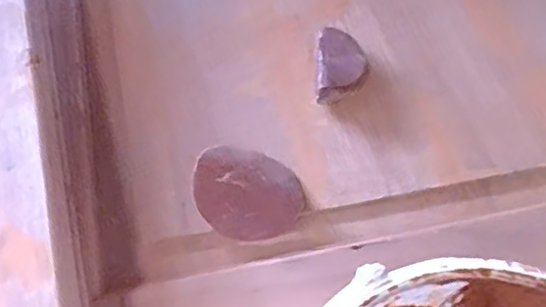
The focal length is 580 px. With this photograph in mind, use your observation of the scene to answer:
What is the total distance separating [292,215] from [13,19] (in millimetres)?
278

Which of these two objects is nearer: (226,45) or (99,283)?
(99,283)

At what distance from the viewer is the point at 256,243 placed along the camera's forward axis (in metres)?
0.441

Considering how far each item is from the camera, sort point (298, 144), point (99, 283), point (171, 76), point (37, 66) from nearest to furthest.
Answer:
point (99, 283), point (37, 66), point (298, 144), point (171, 76)

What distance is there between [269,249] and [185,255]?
62mm

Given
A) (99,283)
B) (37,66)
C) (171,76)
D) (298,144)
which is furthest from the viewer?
(171,76)

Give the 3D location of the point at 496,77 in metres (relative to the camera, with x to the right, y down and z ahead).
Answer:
(0.222, -0.075, 0.577)

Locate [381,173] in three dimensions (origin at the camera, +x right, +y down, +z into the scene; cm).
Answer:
(9.0, 1.6, 47.9)

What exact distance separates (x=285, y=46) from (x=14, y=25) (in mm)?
238

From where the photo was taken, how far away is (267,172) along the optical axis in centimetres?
46.0

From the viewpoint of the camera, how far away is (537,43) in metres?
0.594

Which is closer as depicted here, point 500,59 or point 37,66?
point 37,66

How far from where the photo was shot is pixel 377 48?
0.567 meters

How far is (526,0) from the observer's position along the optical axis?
620 millimetres

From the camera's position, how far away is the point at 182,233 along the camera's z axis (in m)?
0.436

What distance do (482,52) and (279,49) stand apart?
21.0 cm

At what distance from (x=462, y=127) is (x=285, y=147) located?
0.166 metres

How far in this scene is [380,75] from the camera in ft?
1.783

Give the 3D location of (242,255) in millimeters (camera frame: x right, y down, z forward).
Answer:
(-23, 76, 436)

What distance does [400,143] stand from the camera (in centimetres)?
50.0

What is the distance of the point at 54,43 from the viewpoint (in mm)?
517

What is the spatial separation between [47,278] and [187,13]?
1.099 ft
